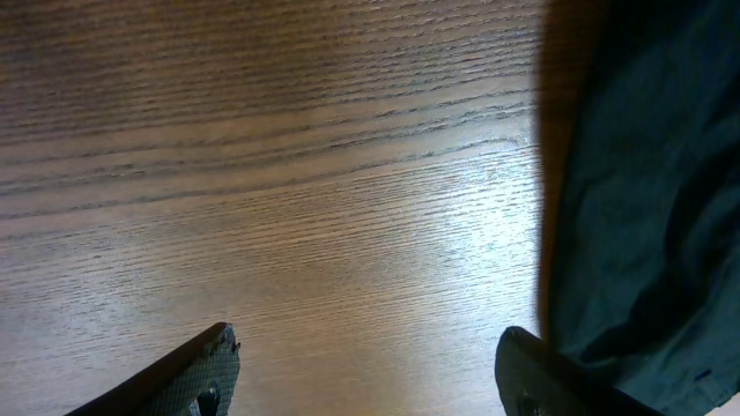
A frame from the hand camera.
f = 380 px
Lateral shift needed to align the end effector with the black garment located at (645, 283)?
A) 13 centimeters right B) 13 centimeters left
A) 13 centimeters right
How far must the end effector move forward until its tips are level with the black garment?
A) 11 centimeters B) 7 centimeters
B) 7 centimeters
